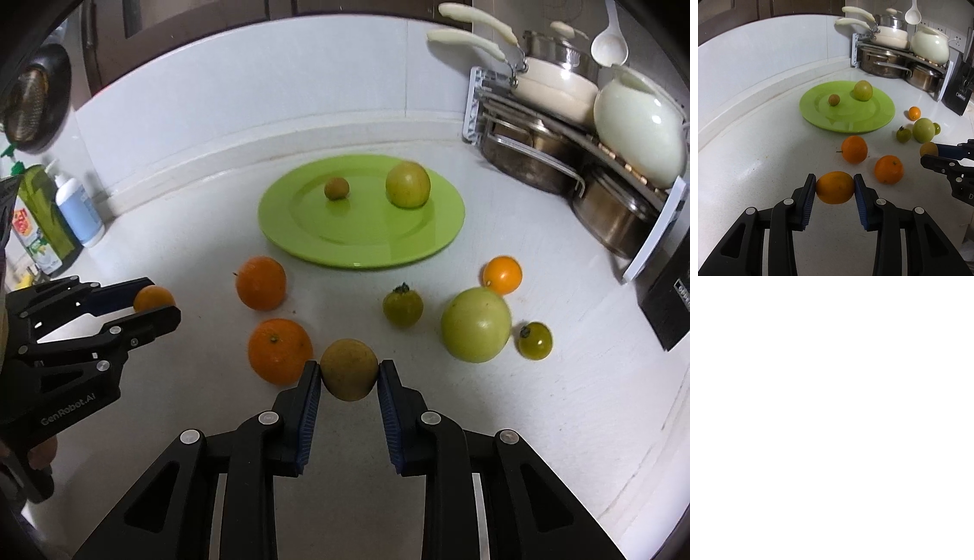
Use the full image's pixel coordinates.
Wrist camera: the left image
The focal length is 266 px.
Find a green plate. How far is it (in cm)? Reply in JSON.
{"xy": [301, 228], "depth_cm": 25.7}
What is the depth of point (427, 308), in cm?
20.3
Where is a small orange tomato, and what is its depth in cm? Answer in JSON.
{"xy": [502, 275], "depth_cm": 18.9}
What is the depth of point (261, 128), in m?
0.36
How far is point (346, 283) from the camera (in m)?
0.22
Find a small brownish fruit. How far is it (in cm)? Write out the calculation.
Position in the image: (336, 188)
Edges: (323, 190), (349, 187)
Apparent span = sqrt((349 - 323)**2 + (190 - 187)**2) = 26 px
Real span ~ 2.9 cm
Depth = focal length * real span / apparent span = 266 * 2.9 / 26 = 29.7 cm
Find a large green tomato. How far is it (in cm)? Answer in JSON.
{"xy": [475, 323], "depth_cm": 14.9}
